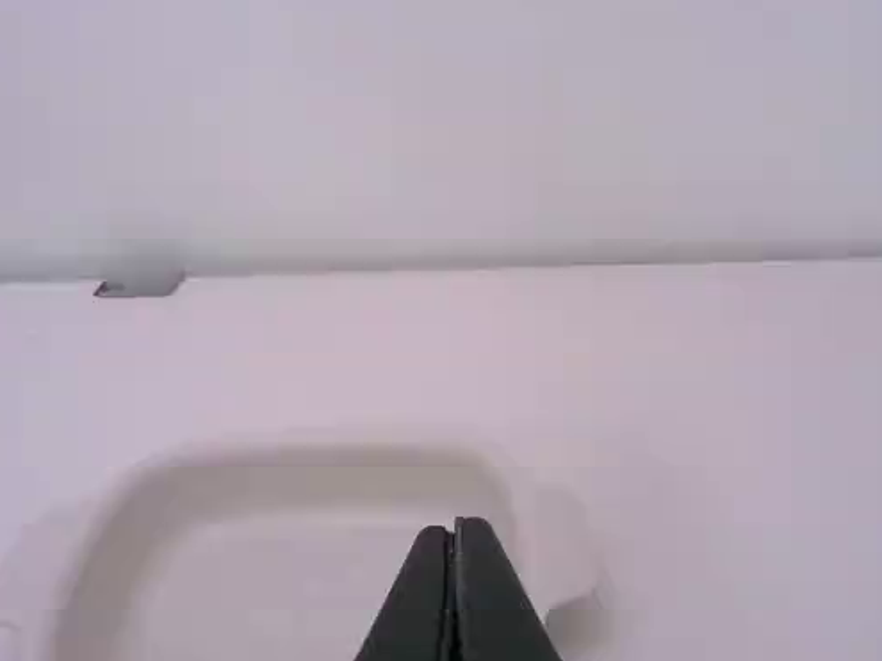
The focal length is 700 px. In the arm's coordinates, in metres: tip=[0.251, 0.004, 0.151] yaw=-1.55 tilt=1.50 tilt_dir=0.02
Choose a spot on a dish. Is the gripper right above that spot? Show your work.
Dish: at (289, 571)
Going straight down, the gripper lands: below the picture
Gap right in the picture ≈ -0.079 m
Gap up in the picture ≈ 0.153 m
Picture right, in the arm's axes = (cos(yaw), sin(yaw)) = (cos(-1.55), sin(-1.55)) = (0.021, -1.000)
Picture up, in the arm's axes = (-sin(yaw), cos(yaw)) = (1.000, 0.021)
Move = gap right · picture right + gap up · picture up = -0.079 · (0.021, -1.000) + 0.153 · (1.000, 0.021) = (0.151, 0.082) m
Target = tip + move = (0.251, 0.004) + (0.151, 0.082) = (0.402, 0.086) m
Length of the move = √(0.151² + 0.082²) = 0.172 m
Lined up (within 0.02 m)? 0.172 ≥ 0.02, so no
